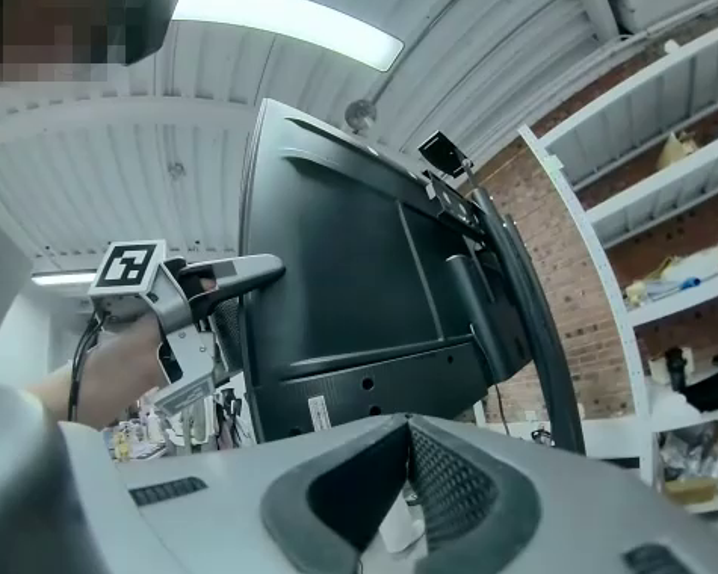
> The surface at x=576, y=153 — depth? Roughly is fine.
29in.
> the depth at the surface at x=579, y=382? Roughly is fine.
38in.
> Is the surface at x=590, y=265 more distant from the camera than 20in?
Yes.
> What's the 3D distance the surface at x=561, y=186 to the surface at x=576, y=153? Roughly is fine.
15in.
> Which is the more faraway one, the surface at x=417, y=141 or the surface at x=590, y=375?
The surface at x=417, y=141.
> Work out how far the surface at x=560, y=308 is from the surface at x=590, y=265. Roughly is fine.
14in.
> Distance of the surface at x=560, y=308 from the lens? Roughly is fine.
45in.
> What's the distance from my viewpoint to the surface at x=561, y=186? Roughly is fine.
27in.
